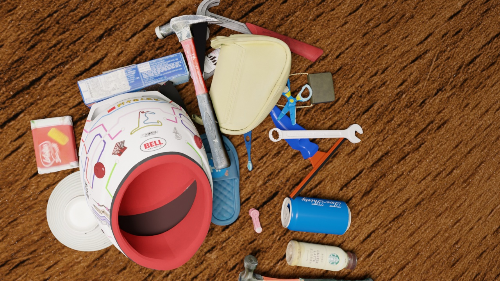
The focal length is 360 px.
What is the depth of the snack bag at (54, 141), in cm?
75.5
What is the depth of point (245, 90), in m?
0.746
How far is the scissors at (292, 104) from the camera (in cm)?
83.7
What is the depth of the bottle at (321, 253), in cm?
83.9
